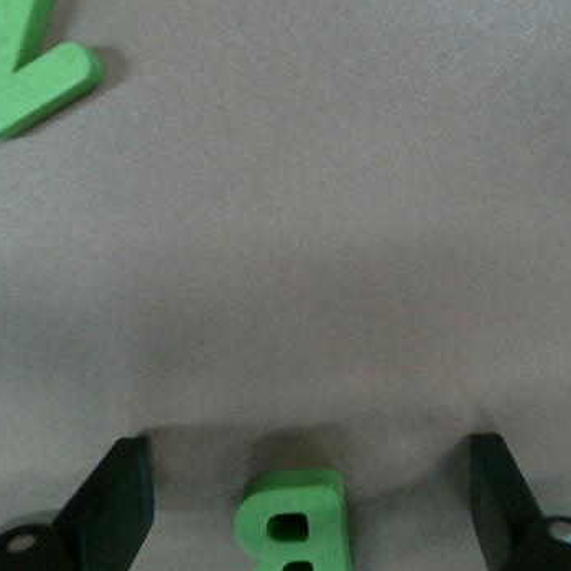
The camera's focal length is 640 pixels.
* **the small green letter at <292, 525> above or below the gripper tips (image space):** below
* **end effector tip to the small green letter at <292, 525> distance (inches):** 0.8
